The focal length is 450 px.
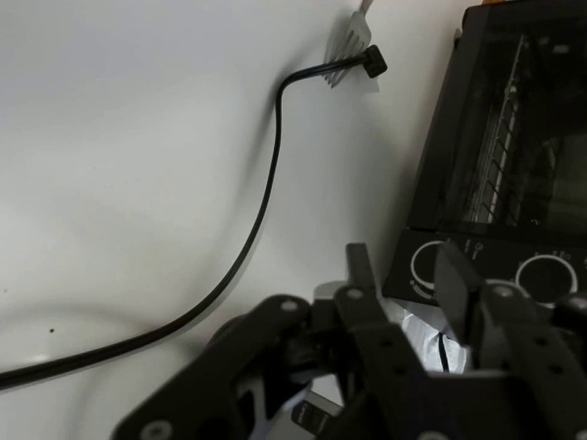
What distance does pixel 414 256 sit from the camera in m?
0.389

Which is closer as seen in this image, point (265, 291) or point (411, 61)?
point (265, 291)

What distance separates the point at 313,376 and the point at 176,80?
0.212 metres

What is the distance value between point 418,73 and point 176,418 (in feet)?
1.527

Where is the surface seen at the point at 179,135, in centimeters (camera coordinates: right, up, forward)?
(-6.9, 5.1, 27.7)

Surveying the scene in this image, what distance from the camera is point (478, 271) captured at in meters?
0.367

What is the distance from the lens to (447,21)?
1.698 ft

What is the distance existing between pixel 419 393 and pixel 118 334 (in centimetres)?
21.5

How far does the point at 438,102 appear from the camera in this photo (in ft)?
1.625

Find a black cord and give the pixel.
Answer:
(259, 220)

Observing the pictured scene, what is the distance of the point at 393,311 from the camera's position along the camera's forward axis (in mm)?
441

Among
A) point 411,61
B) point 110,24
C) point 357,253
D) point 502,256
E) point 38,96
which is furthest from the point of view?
point 411,61

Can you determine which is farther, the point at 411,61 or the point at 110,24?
the point at 411,61

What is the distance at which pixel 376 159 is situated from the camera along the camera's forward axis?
0.426 metres

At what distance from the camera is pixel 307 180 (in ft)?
1.176

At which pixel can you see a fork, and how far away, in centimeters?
(351, 43), 38.2 centimeters

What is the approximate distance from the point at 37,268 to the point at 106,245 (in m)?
0.034

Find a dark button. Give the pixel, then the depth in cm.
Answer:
(311, 417), 21.2 cm

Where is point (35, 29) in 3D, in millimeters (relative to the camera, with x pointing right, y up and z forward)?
(-122, 91, 222)

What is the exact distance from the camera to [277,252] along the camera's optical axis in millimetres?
337
